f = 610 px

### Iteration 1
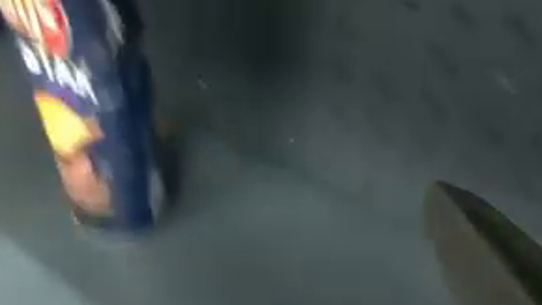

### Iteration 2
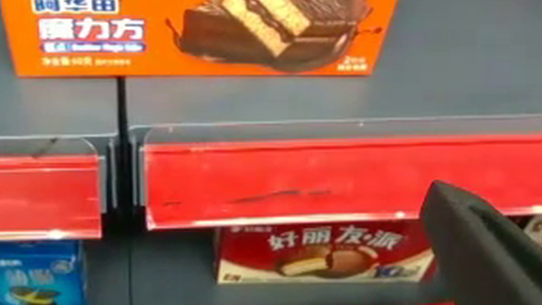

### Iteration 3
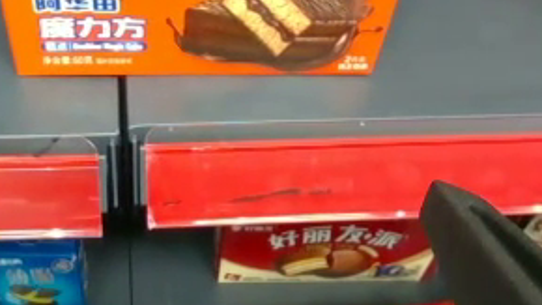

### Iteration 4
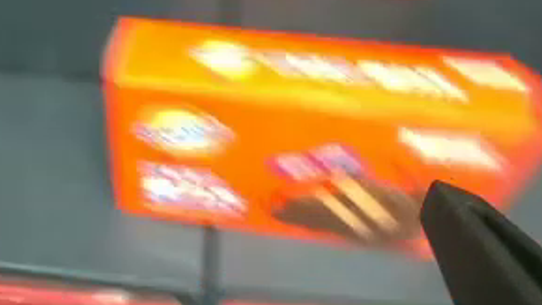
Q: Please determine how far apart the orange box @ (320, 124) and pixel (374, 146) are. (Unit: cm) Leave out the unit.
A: 3
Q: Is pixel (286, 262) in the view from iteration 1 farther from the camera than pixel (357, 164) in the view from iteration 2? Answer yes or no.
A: yes
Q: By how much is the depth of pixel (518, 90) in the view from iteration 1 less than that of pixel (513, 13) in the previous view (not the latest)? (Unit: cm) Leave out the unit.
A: 8
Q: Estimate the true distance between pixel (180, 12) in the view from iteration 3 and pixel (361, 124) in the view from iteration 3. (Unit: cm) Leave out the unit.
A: 10
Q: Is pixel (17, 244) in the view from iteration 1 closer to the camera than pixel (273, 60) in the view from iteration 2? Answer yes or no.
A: no
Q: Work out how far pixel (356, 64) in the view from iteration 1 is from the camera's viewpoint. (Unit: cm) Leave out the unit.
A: 34
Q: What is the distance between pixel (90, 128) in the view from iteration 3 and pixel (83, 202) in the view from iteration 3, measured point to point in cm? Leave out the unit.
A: 4
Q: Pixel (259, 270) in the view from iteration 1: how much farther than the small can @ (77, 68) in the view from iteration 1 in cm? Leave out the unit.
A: 8
